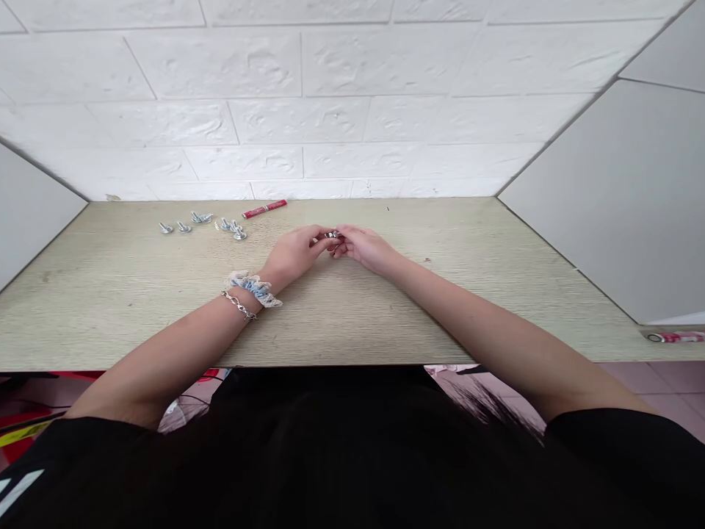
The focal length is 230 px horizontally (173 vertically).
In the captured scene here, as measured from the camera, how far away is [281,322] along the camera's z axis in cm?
28.4

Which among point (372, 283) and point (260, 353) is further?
point (372, 283)

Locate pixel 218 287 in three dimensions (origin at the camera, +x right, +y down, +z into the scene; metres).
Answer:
(-0.193, 0.045, 0.305)

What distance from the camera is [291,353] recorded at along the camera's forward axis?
0.850 ft

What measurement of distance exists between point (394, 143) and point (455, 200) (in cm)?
22.2

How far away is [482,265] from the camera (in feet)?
1.35

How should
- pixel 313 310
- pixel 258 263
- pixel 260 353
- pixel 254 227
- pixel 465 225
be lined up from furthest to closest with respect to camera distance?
pixel 465 225
pixel 254 227
pixel 258 263
pixel 313 310
pixel 260 353

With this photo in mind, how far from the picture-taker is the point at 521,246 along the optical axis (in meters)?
0.46

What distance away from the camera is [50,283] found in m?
0.27

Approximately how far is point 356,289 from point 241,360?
0.19 m

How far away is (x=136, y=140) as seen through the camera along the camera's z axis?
31.3 centimetres

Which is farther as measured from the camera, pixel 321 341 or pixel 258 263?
pixel 258 263

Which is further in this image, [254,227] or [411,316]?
[254,227]

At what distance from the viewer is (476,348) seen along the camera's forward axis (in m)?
0.28

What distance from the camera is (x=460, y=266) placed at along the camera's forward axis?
40.4 cm

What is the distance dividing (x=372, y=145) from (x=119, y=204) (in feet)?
1.72

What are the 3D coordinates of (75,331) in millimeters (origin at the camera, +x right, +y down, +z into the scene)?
(-351, 114, 232)

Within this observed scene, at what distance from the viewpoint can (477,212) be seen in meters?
0.52

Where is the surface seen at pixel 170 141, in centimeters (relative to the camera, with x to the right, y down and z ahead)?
(-28.9, -26.2, 32.6)

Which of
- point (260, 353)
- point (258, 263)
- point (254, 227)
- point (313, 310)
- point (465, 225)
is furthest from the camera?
point (465, 225)

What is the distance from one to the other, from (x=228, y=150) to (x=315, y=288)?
33.7 centimetres

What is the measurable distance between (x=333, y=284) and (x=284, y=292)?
7.2cm

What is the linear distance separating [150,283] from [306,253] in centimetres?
24.3
